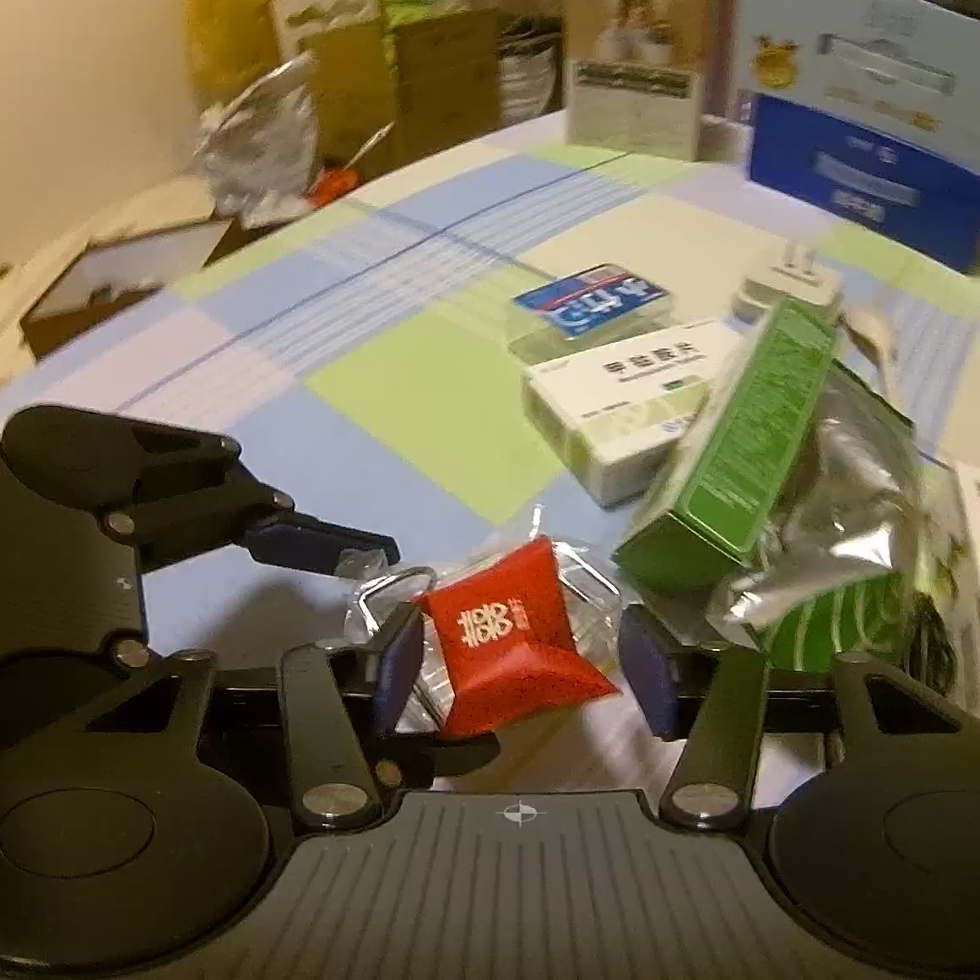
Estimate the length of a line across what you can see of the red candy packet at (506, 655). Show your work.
Real span ≈ 3.5 cm
Opposite edges: (471, 573), (533, 716)
Span in pixels = sqrt((533 - 471)^2 + (716 - 573)^2) = 156 px
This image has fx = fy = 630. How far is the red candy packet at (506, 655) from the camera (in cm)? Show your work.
Depth = focal length * real span / span in pixels = 630 * 3.5 / 156 = 14.1 cm
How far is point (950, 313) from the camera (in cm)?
37.1
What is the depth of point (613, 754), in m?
0.185
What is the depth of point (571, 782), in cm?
18.0
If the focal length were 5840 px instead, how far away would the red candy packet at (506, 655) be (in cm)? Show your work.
Depth = focal length * real span / span in pixels = 5840 * 3.5 / 156 = 131.0 cm
